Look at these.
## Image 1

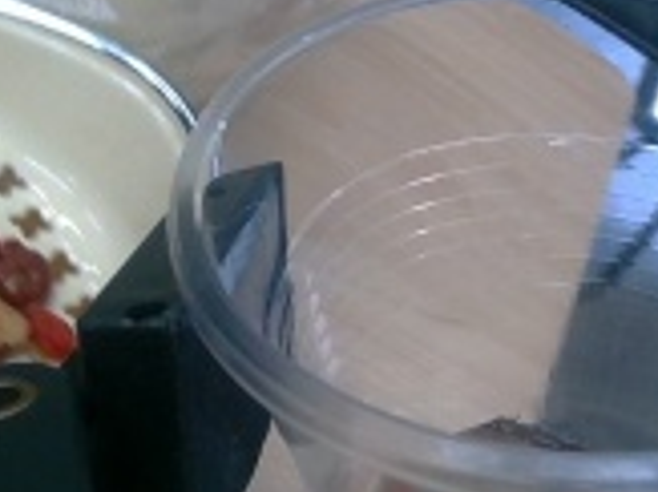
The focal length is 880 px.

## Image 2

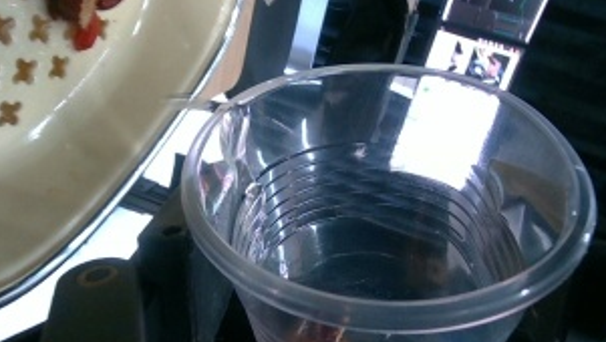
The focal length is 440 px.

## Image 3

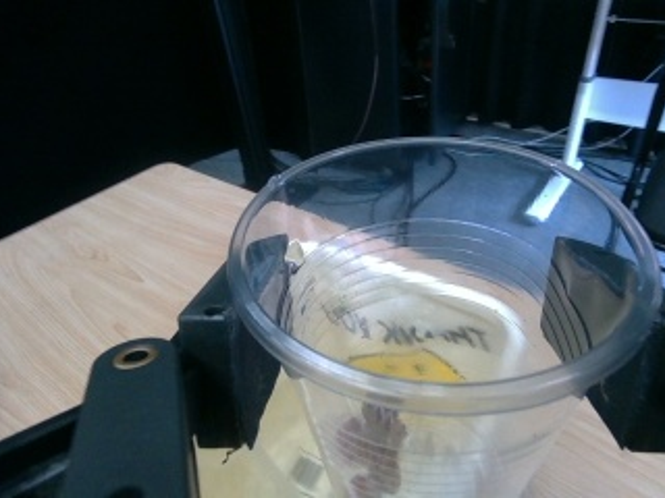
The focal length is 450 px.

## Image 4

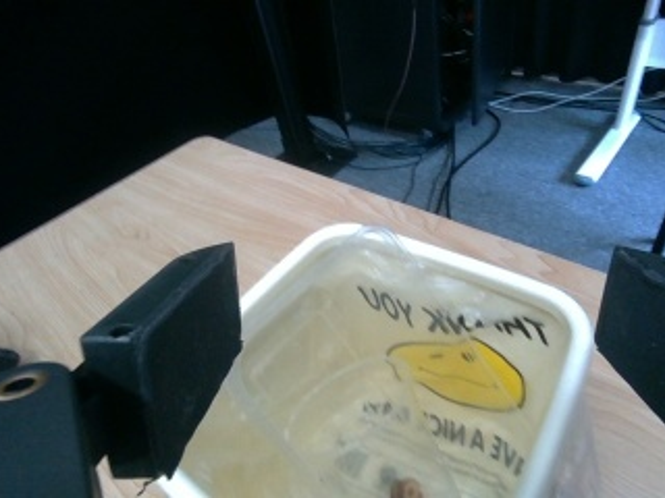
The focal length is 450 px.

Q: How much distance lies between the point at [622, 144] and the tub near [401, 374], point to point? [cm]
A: 160.9 centimetres
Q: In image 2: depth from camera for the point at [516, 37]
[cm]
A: 196.6 centimetres from the camera.
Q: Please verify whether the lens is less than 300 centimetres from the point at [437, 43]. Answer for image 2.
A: yes
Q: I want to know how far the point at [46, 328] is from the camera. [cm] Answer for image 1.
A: Estimated at 16.5 centimetres.
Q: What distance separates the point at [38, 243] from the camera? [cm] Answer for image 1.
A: Looks like 18.0 centimetres.
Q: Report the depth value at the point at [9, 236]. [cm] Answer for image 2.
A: 9.9 centimetres.
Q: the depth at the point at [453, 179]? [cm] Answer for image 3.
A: The depth is 13.6 centimetres.
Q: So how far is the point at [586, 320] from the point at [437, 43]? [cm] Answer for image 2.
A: approx 209.8 centimetres
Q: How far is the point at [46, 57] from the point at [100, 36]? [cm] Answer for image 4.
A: Approximately 14.2 centimetres.
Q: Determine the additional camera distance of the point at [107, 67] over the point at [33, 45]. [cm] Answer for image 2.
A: That's about 2.5 centimetres.
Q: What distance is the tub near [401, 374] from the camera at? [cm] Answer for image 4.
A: The depth is 30.0 centimetres.
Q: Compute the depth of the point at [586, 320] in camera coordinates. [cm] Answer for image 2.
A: Roughly 7.2 centimetres.
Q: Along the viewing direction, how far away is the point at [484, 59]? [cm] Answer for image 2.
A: Approximately 198.9 centimetres.
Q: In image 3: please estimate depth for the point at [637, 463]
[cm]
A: It's roughly 28.3 centimetres from the lens.
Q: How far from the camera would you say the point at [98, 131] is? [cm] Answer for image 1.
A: The point at [98, 131] sits about 18.4 centimetres away.
